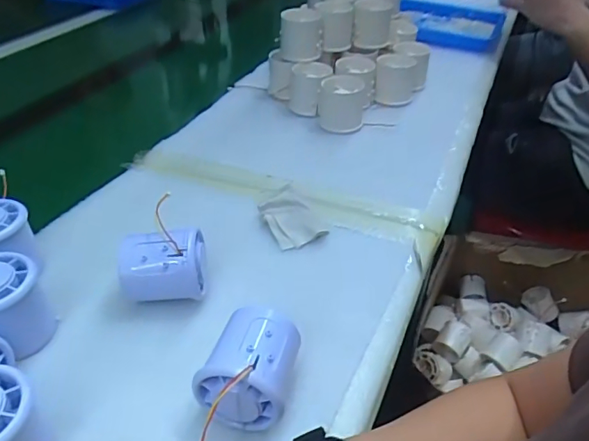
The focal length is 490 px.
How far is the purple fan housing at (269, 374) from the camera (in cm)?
30.5
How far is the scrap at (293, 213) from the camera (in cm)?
46.0
